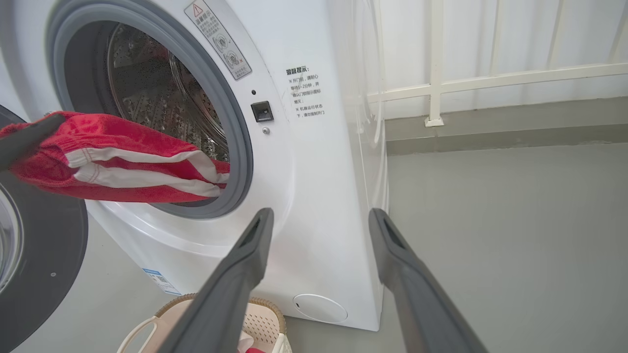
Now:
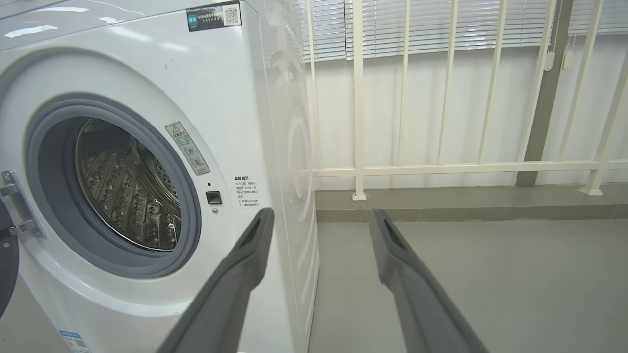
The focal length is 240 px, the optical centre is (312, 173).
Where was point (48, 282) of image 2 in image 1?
[118, 225]
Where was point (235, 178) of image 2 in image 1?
[288, 72]
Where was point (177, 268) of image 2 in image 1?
[235, 207]
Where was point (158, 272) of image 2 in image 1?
[216, 212]
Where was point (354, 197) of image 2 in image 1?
[428, 122]
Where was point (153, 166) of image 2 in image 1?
[199, 101]
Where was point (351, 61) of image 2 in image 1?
out of view
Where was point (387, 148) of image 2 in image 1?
[474, 55]
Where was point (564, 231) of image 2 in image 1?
out of view
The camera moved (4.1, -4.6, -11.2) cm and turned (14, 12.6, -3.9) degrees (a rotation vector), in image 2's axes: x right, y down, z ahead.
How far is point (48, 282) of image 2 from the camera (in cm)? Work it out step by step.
Match in image 1: (118, 225)
Lens distortion: too large to triangulate
Depth by eye ≈ 45.9 cm
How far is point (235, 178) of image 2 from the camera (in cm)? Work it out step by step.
Match in image 1: (288, 72)
Lens distortion: small
Without the rotation = (288, 72) rotated by (-14, -12.6, 3.9) degrees = (241, 130)
Shift in y = 130 - 178 = -48 px
Pixels from centre = 130 - 173 = -43 px
Depth = (focal length · move down - pixels from centre · move ahead) / shift = (240 · (-4.6) - (-43) · (-11.2)) / (-48) = (-1104 - 481.6) / (-48) = -1585.6 / (-48) = 33.0 cm
